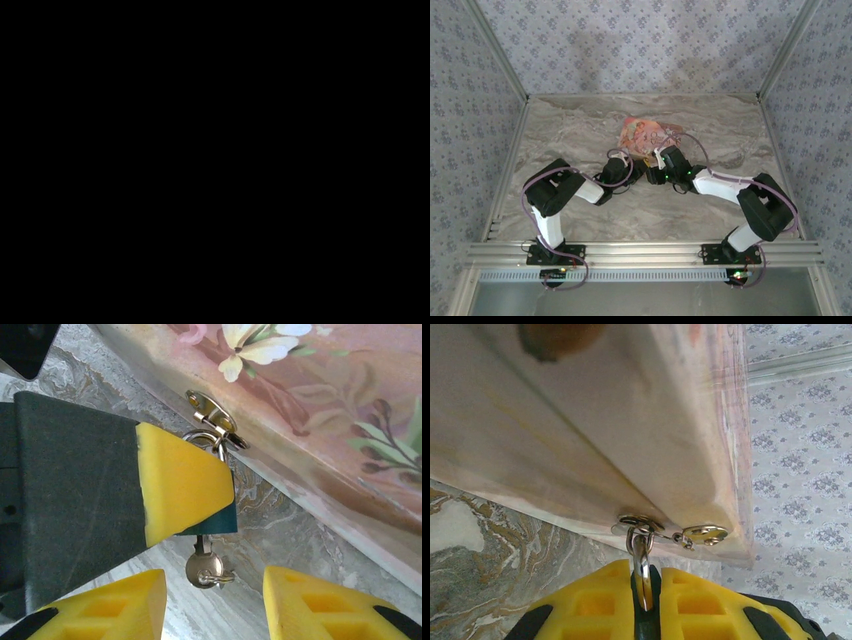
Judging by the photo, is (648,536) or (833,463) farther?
(833,463)

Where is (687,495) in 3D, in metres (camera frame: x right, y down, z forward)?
(0.012, 0.004, 0.071)

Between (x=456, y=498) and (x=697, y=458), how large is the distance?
82 millimetres

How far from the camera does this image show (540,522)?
0.396 feet

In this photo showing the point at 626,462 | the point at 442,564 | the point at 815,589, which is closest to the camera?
the point at 626,462

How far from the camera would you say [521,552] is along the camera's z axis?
11.0 cm

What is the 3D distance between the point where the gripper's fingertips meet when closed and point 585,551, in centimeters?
6.7

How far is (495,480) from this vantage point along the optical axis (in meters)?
0.084

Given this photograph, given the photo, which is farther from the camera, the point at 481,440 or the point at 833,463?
the point at 833,463

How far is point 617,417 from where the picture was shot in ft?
0.169

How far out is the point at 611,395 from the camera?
48mm

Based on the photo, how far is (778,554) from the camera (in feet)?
1.966

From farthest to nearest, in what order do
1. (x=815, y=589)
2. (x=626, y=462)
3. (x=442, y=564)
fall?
1. (x=815, y=589)
2. (x=442, y=564)
3. (x=626, y=462)

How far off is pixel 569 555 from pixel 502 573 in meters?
0.039

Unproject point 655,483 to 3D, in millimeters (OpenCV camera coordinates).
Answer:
(3, 0, 68)

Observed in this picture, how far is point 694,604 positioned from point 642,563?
0.019 metres

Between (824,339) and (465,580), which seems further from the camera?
(824,339)

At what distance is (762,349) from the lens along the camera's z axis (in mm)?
619

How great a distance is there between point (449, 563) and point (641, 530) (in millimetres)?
65

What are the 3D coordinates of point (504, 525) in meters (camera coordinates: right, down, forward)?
(-0.056, 0.017, 0.103)

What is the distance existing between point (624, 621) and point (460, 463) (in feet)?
0.213

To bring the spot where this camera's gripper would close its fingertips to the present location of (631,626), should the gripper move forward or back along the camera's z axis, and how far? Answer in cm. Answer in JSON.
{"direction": "back", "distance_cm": 3.4}

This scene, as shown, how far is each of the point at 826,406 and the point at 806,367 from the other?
11.0 centimetres

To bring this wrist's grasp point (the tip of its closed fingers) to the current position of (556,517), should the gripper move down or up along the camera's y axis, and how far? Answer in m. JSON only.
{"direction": "up", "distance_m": 0.019}

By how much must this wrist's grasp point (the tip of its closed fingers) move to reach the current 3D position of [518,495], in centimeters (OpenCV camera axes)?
(-4.7, -3.0, 0.0)

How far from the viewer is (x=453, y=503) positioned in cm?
8.7

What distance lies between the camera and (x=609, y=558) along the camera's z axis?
17.3 cm
